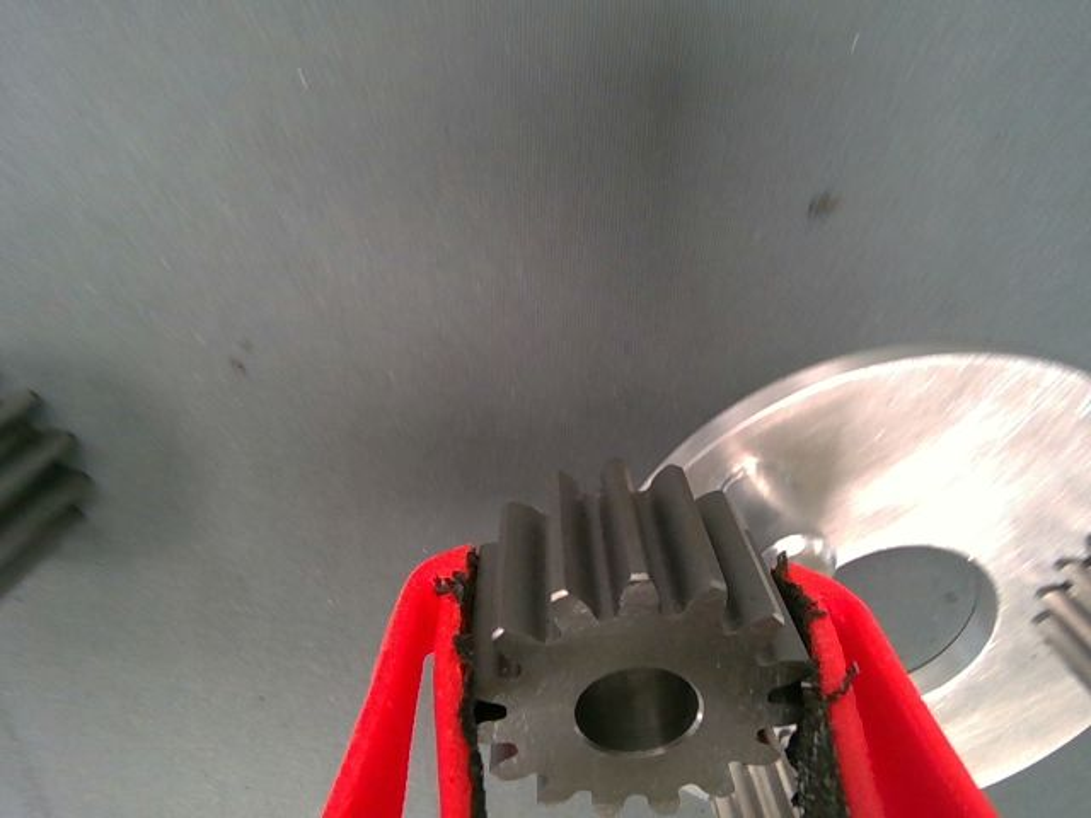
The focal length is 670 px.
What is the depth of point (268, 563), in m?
0.152
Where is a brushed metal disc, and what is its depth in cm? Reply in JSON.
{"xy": [957, 452], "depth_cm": 13.1}
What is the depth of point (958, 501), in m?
0.136
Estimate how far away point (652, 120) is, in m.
0.114
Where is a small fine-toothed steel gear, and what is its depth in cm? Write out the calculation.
Location: (641, 655)
Opposite edges: (474, 639), (798, 639)
Apparent size = 798 − 474 = 324 px
Actual size ≈ 3.9 cm
Distance = focal length × actual size / apparent size = 670 × 3.9 / 324 = 8.1 cm
